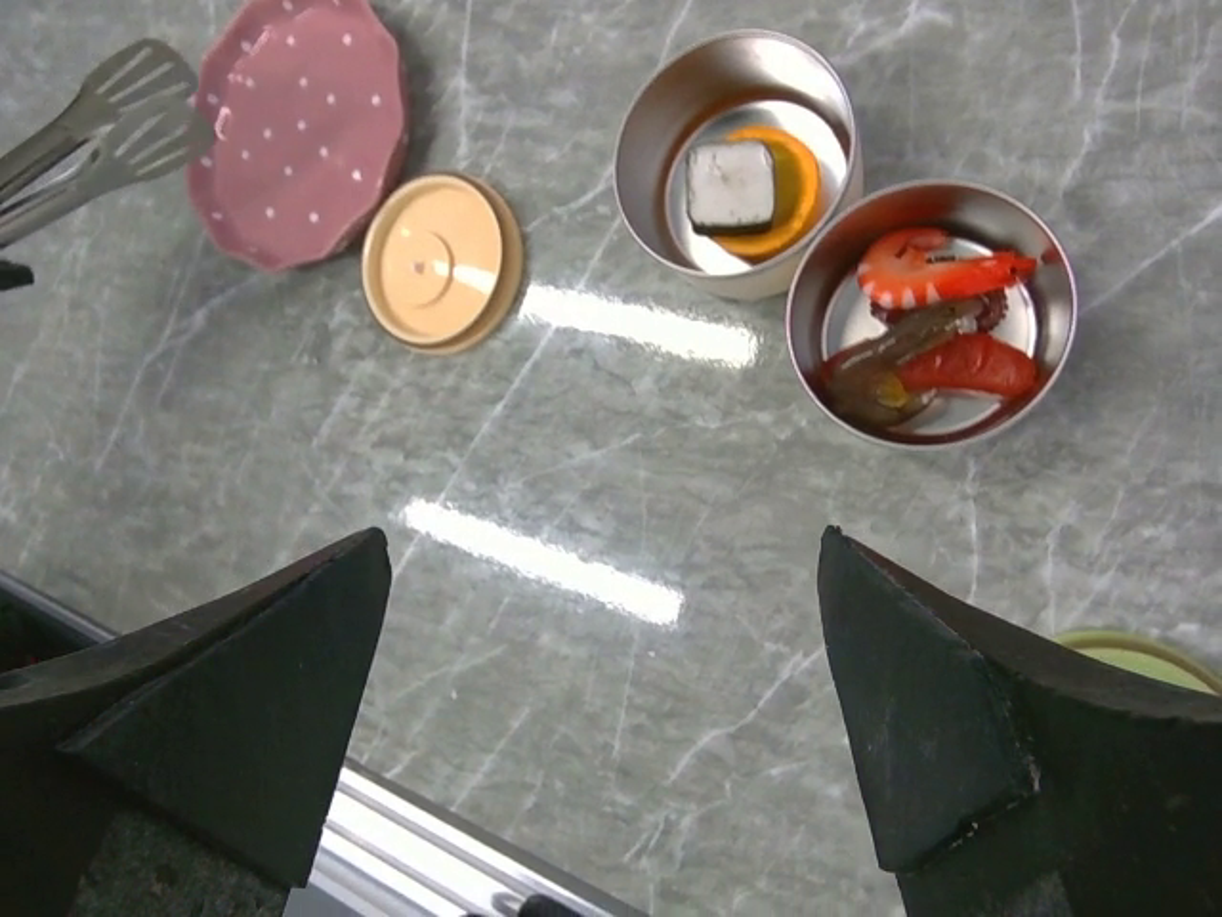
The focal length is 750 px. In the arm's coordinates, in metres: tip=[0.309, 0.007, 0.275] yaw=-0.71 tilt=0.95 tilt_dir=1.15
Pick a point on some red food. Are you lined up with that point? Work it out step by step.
Red food: pixel (974, 362)
Spot straight below the gripper: (810, 500)
Offset right in the image ~ 0.078 m
Offset up in the image ~ 0.064 m
Image right, in the arm's axes = (cos(yaw), sin(yaw)) = (cos(-0.71), sin(-0.71)) = (0.758, -0.652)
Image up, in the arm's axes = (-sin(yaw), cos(yaw)) = (0.652, 0.758)
Move = offset right * image right + offset up * image up = 0.078 * (0.758, -0.652) + 0.064 * (0.652, 0.758) = (0.101, -0.002) m
Target = tip + move = (0.309, 0.007) + (0.101, -0.002) = (0.410, 0.005) m
Distance to move = sqrt(0.101**2 + (-0.002)**2) = 0.101 m
Lined up (within 0.02 m)? 0.101 >= 0.02, so no
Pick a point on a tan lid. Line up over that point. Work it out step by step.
Tan lid: pixel (443, 243)
Spot straight below the gripper: (810, 500)
Offset right in the image ~ -0.223 m
Offset up in the image ~ 0.158 m
Image right, in the arm's axes = (cos(yaw), sin(yaw)) = (cos(-0.71), sin(-0.71)) = (0.758, -0.652)
Image up, in the arm's axes = (-sin(yaw), cos(yaw)) = (0.652, 0.758)
Move = offset right * image right + offset up * image up = -0.223 * (0.758, -0.652) + 0.158 * (0.652, 0.758) = (-0.066, 0.265) m
Target = tip + move = (0.309, 0.007) + (-0.066, 0.265) = (0.243, 0.272) m
Distance to move = sqrt((-0.066)**2 + 0.265**2) = 0.273 m
Lined up to begin with (within 0.02 m)? 0.273 >= 0.02, so no
